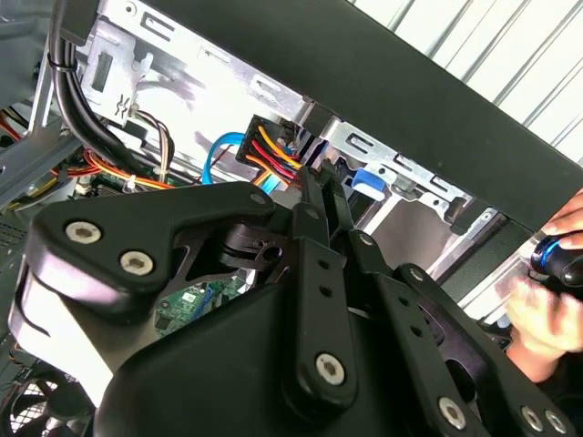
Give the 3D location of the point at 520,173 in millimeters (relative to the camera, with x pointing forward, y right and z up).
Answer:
(162, 104, 20)

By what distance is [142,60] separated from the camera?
0.237 metres

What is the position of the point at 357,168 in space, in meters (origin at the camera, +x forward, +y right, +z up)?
(0.176, 0.033, 0.023)

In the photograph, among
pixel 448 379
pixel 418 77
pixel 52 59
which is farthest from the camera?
pixel 52 59

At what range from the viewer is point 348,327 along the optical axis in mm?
76

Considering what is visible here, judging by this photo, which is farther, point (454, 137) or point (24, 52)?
point (24, 52)

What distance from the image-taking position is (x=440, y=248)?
0.202m

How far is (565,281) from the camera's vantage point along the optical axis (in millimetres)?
359

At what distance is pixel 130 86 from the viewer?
0.245m

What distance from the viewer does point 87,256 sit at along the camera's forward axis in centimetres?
6.6

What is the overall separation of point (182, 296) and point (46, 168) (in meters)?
0.213

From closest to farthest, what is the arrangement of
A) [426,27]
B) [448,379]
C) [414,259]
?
[448,379] → [414,259] → [426,27]

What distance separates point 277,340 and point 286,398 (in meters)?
0.013

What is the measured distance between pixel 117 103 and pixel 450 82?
0.216m

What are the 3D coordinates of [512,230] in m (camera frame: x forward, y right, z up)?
(0.178, 0.111, -0.007)

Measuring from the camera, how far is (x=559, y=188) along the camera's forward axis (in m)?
0.166

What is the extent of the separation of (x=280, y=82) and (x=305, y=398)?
11.6 centimetres

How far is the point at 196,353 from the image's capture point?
0.063 m

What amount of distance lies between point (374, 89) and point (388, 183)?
0.054m

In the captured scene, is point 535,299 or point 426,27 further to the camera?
point 535,299

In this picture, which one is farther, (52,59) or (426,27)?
(426,27)

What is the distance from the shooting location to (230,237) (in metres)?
0.111
